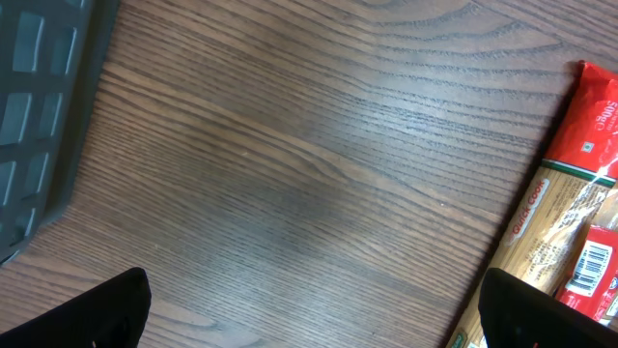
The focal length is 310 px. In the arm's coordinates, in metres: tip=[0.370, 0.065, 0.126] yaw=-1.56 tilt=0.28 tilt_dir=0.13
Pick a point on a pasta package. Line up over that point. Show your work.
Pasta package: at (574, 180)
Going straight down, the gripper lands at: (315, 189)
Offset right in the picture: about 0.161 m
Offset up in the picture: about 0.015 m
Picture right, in the arm's axes = (cos(yaw), sin(yaw)) = (cos(-1.56), sin(-1.56)) = (0.011, -1.000)
Picture up, in the arm's axes = (-sin(yaw), cos(yaw)) = (1.000, 0.011)
Move = offset right * picture right + offset up * picture up = 0.161 * (0.011, -1.000) + 0.015 * (1.000, 0.011) = (0.017, -0.161) m
New position = tip + move = (0.370, 0.065) + (0.017, -0.161) = (0.387, -0.096) m
Distance to move = sqrt(0.017^2 + (-0.161)^2) = 0.162 m
Lined up already (within 0.02 m)? 0.162 >= 0.02, so no
